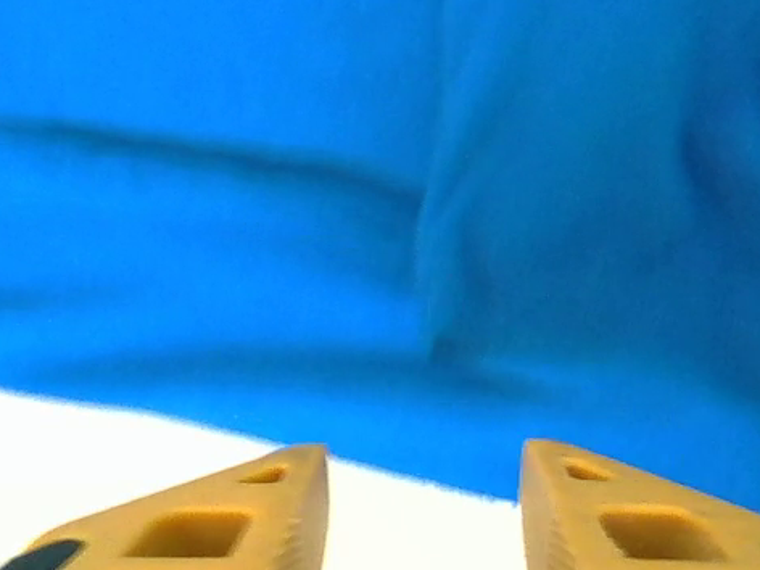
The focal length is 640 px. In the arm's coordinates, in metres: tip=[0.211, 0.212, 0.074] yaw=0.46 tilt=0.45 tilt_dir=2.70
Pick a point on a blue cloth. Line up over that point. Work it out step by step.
Blue cloth: pixel (274, 136)
Going straight down, the gripper lands at: (503, 356)
Offset right in the picture ≈ -0.057 m
Offset up in the picture ≈ 0.053 m
Picture right, in the arm's axes = (cos(yaw), sin(yaw)) = (cos(0.46), sin(0.46)) = (0.896, 0.444)
Picture up, in the arm's axes = (-sin(yaw), cos(yaw)) = (-0.444, 0.896)
Move = offset right × picture right + offset up × picture up = -0.057 × (0.896, 0.444) + 0.053 × (-0.444, 0.896) = (-0.075, 0.022) m
Goal = tip + move = (0.211, 0.212) + (-0.075, 0.022) = (0.136, 0.234) m
Length of the move = √((-0.075)² + 0.022²) = 0.078 m
Already lined up (within 0.02 m)? 0.078 ≥ 0.02, so no
